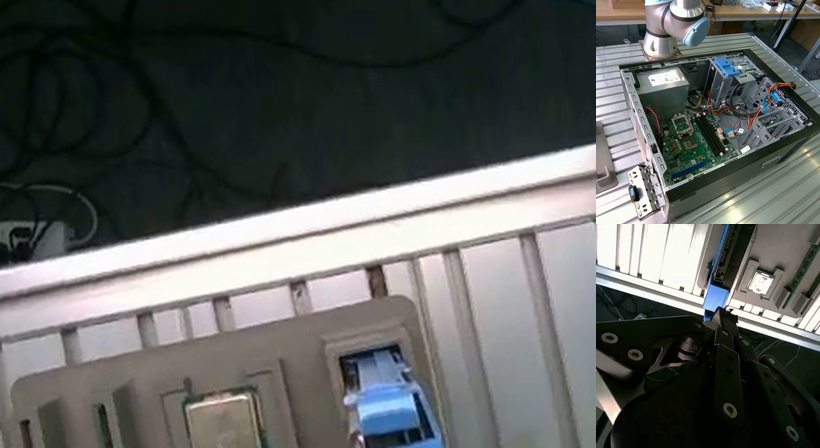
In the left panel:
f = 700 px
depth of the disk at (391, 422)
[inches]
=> That's 7.6 inches.
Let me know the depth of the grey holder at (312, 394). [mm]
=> Looks like 342 millimetres.
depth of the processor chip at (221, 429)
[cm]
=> Depth: 33.3 centimetres.
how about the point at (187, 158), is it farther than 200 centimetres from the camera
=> No.
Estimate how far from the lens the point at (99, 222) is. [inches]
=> Estimated at 47.7 inches.
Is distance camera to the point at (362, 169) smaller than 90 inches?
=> Yes.
